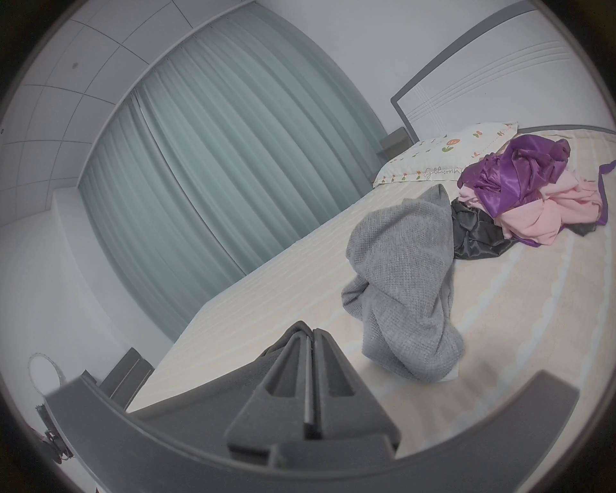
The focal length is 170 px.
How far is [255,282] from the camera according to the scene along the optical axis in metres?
0.805

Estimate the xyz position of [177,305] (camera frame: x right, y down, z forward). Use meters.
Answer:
(-1.476, 0.667, 1.526)

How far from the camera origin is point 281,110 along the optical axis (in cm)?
108.4

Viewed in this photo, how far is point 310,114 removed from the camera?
1.116 meters

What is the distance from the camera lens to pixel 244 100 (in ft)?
3.377

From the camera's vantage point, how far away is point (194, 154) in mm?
1120

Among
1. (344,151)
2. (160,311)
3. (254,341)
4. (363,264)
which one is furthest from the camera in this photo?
(160,311)

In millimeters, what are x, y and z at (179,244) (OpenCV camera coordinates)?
(-1211, -20, 1336)

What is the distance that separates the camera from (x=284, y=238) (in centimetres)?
136.0

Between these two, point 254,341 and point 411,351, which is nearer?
point 411,351

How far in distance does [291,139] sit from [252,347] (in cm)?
134.6

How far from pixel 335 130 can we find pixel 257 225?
1.009 meters

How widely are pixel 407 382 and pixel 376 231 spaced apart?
0.576 feet

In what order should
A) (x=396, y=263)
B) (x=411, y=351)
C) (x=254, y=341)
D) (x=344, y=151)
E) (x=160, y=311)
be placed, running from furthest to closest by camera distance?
(x=160, y=311)
(x=344, y=151)
(x=254, y=341)
(x=396, y=263)
(x=411, y=351)

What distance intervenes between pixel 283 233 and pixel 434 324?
1.289 m

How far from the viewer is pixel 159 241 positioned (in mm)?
1312

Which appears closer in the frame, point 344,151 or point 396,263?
point 396,263

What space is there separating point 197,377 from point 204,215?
4.182 ft

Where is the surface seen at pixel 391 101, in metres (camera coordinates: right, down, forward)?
(0.608, -1.050, 0.885)

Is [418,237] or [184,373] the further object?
[184,373]

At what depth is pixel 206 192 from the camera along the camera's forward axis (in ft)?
4.012

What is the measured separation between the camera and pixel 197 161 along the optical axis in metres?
1.142

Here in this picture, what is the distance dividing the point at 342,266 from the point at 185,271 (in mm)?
1642
